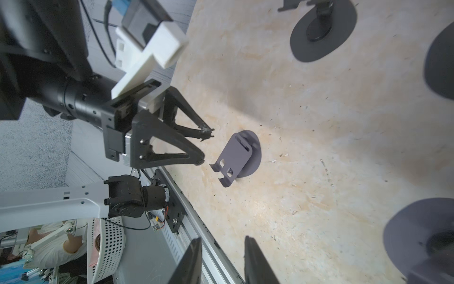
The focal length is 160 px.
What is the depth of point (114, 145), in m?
0.16
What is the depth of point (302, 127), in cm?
23.2
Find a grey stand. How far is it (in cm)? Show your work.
Pixel: (240, 157)
Endpoints: (214, 171), (259, 143)
Apparent span = √((259 − 214)² + (171 − 143)²) = 53 px
Actual span ≈ 10.0 cm
Distance from the camera = focal length × actual span ÷ apparent span = 160 × 10.0 ÷ 53 = 30.2 cm
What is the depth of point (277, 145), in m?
0.25
